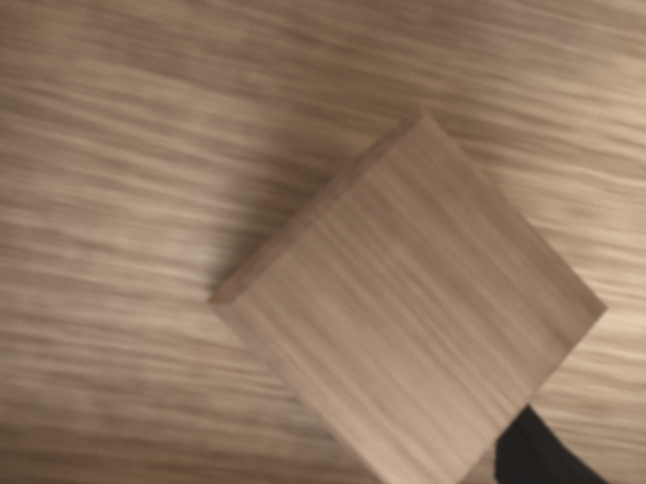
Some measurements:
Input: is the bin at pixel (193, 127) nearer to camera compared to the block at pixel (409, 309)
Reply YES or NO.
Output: NO
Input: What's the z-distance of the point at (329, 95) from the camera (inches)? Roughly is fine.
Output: Around 6 inches
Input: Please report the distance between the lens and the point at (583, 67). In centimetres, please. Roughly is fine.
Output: Around 16 centimetres
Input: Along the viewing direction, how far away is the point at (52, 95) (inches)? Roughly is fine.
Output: Around 5 inches
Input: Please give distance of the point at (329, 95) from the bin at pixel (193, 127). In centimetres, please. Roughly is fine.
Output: Around 3 centimetres
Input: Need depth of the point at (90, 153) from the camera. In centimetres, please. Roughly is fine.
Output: Around 13 centimetres
